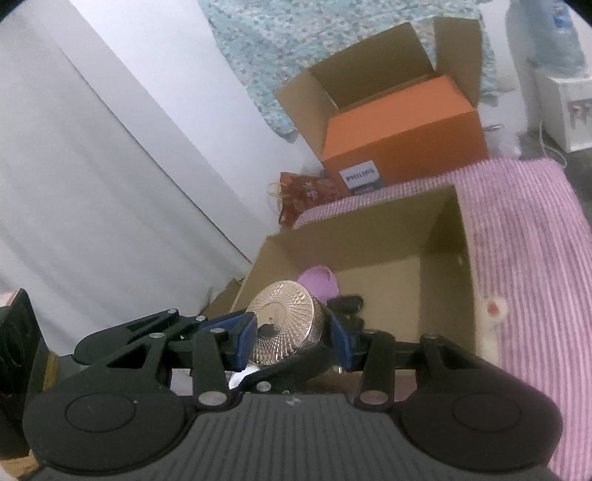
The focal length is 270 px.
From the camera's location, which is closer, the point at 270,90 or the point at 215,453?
the point at 215,453

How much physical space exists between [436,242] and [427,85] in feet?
1.75

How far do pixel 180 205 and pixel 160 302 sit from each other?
0.47 m

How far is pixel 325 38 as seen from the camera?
38.89 inches

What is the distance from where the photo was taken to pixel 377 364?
0.239 ft

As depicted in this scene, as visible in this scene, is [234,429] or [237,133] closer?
[234,429]

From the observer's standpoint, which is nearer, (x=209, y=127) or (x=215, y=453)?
(x=215, y=453)

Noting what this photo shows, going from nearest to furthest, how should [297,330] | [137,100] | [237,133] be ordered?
[297,330]
[137,100]
[237,133]

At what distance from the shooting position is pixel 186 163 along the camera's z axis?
108.7cm

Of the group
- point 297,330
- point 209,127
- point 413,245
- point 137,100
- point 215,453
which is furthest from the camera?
point 209,127

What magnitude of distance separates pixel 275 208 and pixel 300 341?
1220 millimetres

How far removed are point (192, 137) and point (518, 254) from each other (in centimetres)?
111.1

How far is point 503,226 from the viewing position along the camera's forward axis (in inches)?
12.27

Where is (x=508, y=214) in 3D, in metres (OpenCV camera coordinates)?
(0.317, -0.056, 0.314)

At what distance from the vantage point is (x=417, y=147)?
57.5 centimetres

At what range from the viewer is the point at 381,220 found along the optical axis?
1.173 feet

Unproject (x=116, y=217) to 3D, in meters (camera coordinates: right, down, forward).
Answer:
(-0.768, -0.152, 1.019)

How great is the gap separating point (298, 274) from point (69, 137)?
1168 millimetres

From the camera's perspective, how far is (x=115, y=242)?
1014 mm

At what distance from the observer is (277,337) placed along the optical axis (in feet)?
0.45

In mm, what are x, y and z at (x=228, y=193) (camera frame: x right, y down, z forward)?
(-282, -257, 1163)

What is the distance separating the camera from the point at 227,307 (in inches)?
55.32

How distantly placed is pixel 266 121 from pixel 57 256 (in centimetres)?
122.5
